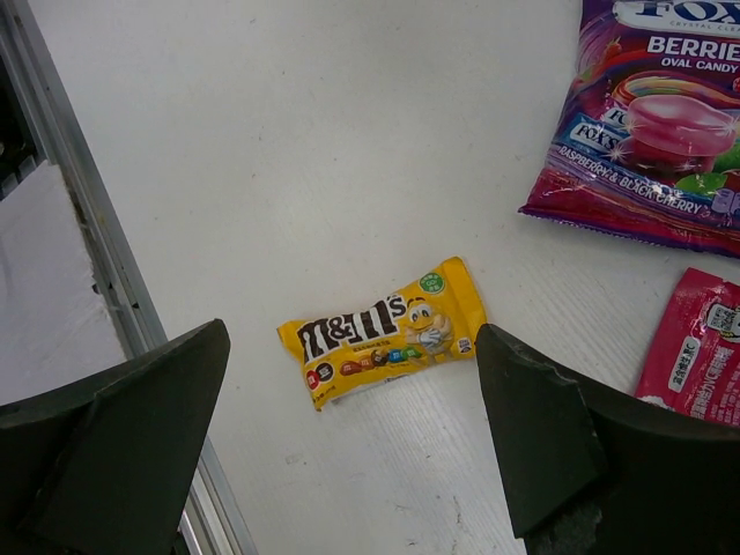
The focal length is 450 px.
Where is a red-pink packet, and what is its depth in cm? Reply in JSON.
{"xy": [692, 364], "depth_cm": 24.3}
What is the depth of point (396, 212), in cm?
32.0
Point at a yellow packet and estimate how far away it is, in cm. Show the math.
Location: (424, 324)
Edges: (303, 369), (480, 300)
Apparent span = √((480 - 303)² + (369 - 300)²) = 190 px
True span ≈ 12.1 cm
Depth = focal length · true span / apparent span = 450 · 12.1 / 190 = 28.7 cm
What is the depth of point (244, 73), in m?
0.388
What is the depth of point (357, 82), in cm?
34.7
